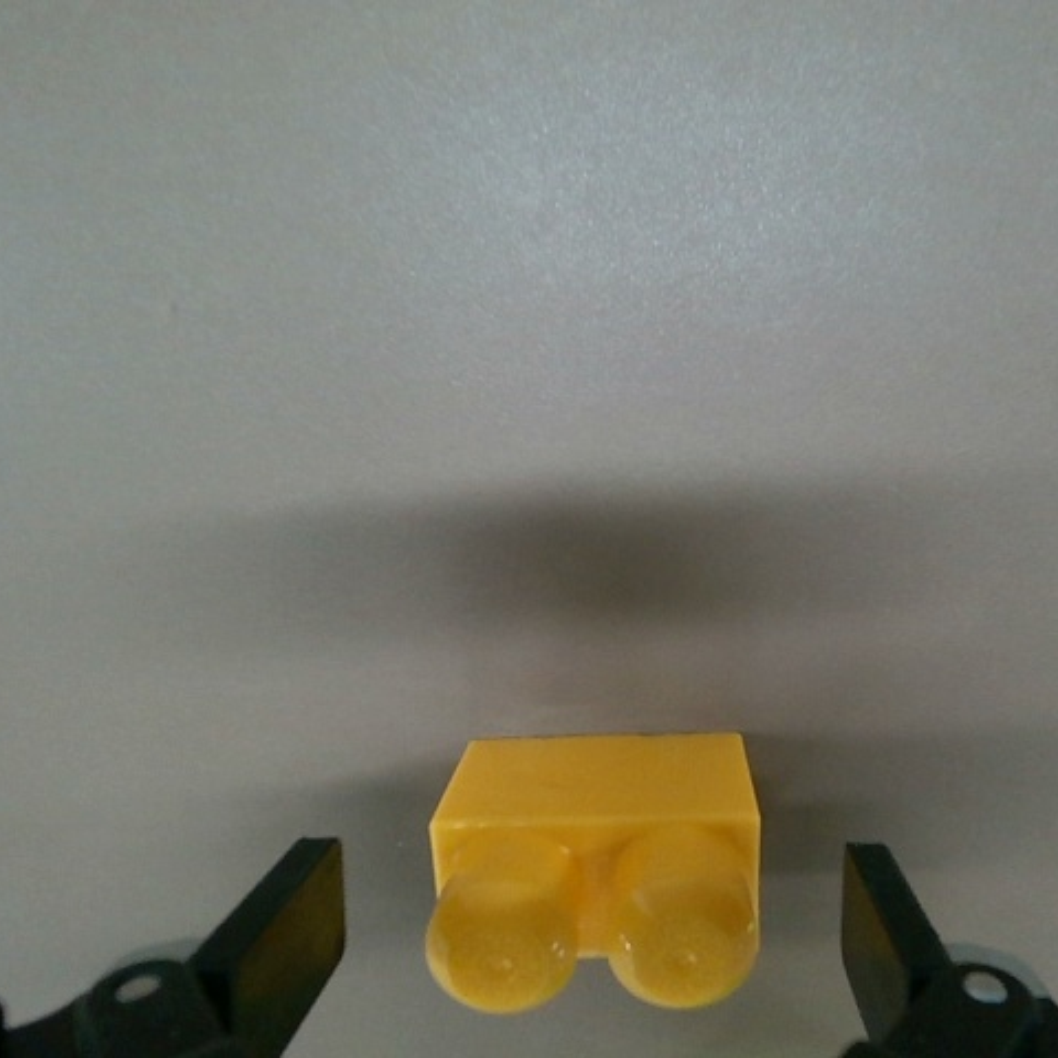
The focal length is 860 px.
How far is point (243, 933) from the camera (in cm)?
11.8
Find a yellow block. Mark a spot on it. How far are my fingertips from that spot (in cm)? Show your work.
Where the fingertips would meet: at (596, 861), depth ≈ 16.4 cm
Yellow block: at (587, 847), depth ≈ 16.0 cm
Forward = object depth − fingertip depth = 16.0 − 16.4 = -0.4 cm
Right of the fingertips ≈ -0.2 cm
Down from the fingertips ≈ -0.4 cm
Distance = √(forward² + right² + down²) = √((-0.4)² + (-0.2)² + (-0.4)²) = 0.6 cm
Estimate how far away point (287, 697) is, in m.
0.193
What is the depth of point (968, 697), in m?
0.194
